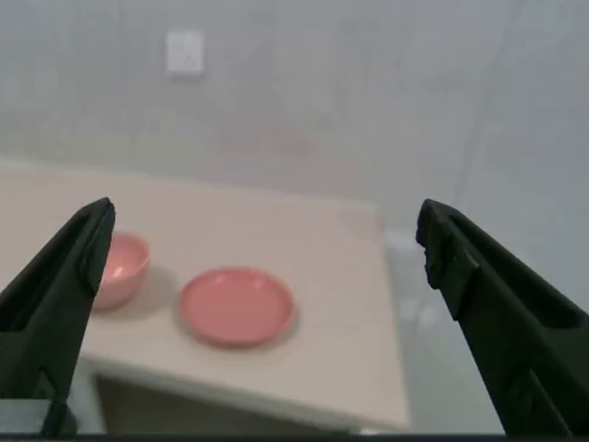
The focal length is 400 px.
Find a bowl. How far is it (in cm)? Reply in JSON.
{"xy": [127, 257], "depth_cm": 63.9}
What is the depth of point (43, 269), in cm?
8.8
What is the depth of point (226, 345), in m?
0.534
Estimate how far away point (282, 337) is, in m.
0.551
